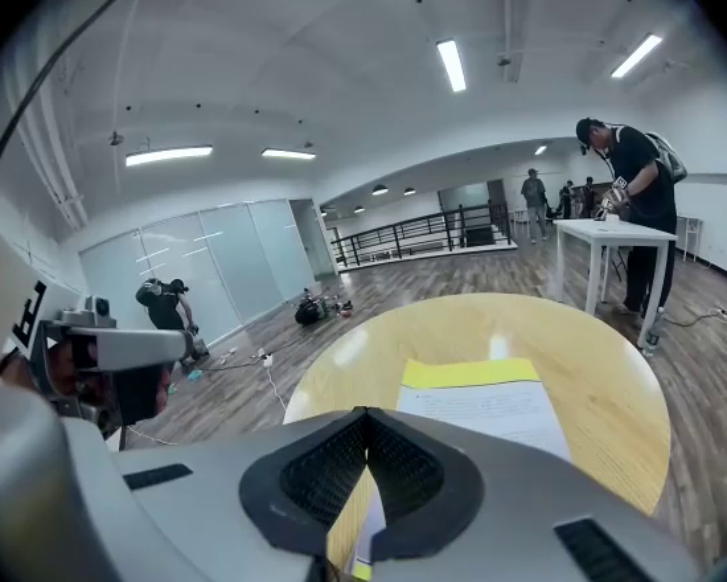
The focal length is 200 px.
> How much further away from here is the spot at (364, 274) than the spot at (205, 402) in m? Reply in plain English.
Depth difference is 3.38 meters.
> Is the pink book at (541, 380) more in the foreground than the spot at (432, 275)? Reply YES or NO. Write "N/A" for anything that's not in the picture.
N/A
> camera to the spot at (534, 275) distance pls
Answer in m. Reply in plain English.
The camera is 2.15 meters from the spot at (534, 275).
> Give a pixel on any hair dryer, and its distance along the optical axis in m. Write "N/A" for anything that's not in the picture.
N/A
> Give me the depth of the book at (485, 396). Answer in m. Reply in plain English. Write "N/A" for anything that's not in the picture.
Depth: 0.20 meters.
